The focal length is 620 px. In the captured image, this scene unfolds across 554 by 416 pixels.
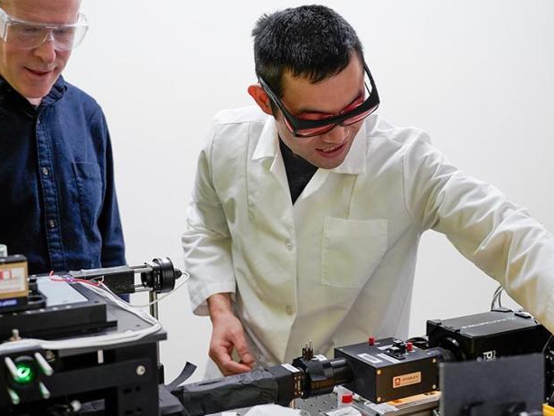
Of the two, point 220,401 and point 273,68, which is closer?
point 220,401

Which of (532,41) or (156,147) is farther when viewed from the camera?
(532,41)

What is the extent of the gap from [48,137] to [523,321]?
1.09 metres

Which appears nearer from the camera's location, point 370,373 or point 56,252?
point 370,373

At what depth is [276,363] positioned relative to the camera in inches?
59.6

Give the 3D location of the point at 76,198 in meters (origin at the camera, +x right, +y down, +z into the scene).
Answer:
(-0.47, -0.02, 1.44)

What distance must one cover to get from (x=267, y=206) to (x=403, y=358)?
55cm

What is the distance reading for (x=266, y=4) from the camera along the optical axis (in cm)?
260

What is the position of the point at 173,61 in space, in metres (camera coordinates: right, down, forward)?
(-0.41, -0.58, 2.46)

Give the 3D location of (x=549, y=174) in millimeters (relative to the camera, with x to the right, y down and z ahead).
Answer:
(1422, -177, 3322)

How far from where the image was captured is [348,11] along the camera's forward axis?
2792 millimetres

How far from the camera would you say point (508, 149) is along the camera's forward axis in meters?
3.20

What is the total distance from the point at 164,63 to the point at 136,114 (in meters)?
0.23

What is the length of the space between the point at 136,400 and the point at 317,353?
761 millimetres

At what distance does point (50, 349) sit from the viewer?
71cm

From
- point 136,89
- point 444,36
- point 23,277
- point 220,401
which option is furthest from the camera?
point 444,36

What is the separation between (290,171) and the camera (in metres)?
1.52

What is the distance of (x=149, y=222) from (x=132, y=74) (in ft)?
1.93

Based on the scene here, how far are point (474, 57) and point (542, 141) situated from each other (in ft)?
1.99

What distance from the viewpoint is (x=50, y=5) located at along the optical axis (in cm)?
121

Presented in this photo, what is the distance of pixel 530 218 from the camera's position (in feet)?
4.09

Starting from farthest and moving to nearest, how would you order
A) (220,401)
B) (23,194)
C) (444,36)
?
(444,36), (23,194), (220,401)

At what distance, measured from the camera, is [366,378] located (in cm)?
103
